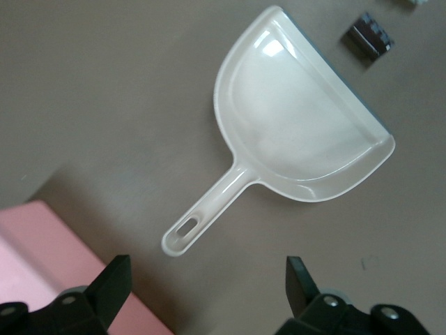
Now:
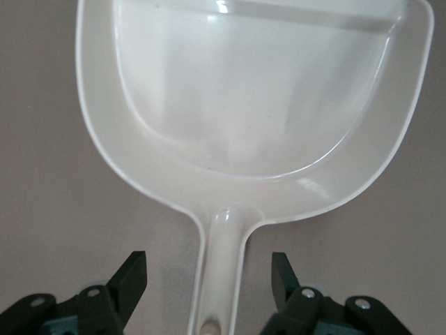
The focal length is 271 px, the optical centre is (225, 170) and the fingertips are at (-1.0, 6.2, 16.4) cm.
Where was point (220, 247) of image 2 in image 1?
[233, 180]
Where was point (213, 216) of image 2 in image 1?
[239, 166]
